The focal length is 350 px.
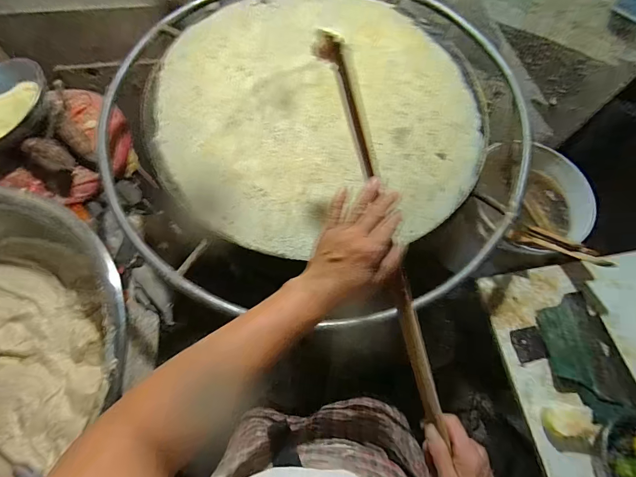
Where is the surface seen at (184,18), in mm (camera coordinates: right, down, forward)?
(-310, -509, 769)

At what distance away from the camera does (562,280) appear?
2.369 ft

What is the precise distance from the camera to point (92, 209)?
2.467 ft

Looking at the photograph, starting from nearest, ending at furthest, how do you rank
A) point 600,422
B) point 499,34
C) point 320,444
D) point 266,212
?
point 320,444 → point 266,212 → point 600,422 → point 499,34

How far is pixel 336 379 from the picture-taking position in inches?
48.04

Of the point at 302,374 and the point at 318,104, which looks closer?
the point at 318,104

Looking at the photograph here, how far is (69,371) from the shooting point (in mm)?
606

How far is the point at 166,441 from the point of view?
27.4 centimetres

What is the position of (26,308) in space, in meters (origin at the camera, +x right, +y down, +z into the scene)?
(-0.547, 0.130, 0.644)

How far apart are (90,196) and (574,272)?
106.1cm

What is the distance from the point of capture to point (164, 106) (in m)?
0.626

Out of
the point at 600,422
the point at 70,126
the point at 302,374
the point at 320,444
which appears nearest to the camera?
the point at 320,444

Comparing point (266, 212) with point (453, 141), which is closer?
point (266, 212)

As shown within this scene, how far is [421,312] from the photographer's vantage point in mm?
1361

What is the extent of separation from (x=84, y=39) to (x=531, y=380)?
1388 mm

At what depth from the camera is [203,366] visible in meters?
0.315

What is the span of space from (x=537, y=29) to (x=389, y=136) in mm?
539

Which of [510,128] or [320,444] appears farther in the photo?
[510,128]

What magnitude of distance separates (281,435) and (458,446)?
9.18 inches

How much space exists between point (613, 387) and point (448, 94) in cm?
62.0

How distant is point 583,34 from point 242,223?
2.825ft

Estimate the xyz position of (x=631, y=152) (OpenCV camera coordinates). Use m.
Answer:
(0.946, -0.263, 1.068)

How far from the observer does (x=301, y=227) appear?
55.8 cm
